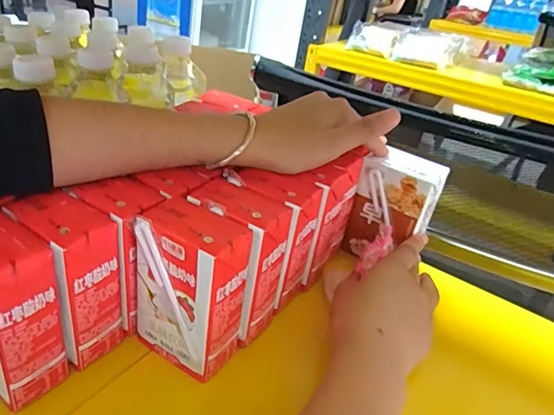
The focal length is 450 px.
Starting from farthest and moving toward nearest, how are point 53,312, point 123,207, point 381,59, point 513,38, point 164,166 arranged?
point 513,38 → point 381,59 → point 164,166 → point 123,207 → point 53,312

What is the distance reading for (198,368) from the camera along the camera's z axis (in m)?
0.295

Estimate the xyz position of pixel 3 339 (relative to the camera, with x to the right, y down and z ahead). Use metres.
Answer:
(-0.150, 0.073, 0.231)

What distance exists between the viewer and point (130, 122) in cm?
28.8

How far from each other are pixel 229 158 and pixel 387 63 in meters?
1.126

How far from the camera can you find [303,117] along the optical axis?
0.351 metres

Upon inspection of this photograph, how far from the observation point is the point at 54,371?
0.890 ft

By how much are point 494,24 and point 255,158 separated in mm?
2439

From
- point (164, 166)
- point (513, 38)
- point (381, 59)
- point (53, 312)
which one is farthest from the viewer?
point (513, 38)

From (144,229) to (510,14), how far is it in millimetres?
2526

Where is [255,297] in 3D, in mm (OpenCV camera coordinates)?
(-16, 62, 312)

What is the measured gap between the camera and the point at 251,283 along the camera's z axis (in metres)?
0.301

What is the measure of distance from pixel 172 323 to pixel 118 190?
9.7 cm

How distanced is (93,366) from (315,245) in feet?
0.629

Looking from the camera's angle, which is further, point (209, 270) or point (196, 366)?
point (196, 366)

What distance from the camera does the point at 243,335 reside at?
0.328 meters

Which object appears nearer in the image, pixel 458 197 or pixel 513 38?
pixel 458 197

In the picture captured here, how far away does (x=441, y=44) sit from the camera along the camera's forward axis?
1.298 m

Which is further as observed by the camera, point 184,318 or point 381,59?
point 381,59

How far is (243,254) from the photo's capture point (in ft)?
0.913

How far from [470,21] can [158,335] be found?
2.612 meters

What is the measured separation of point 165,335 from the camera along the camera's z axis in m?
0.301

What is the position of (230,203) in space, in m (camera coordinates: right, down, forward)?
(-0.032, -0.002, 0.304)
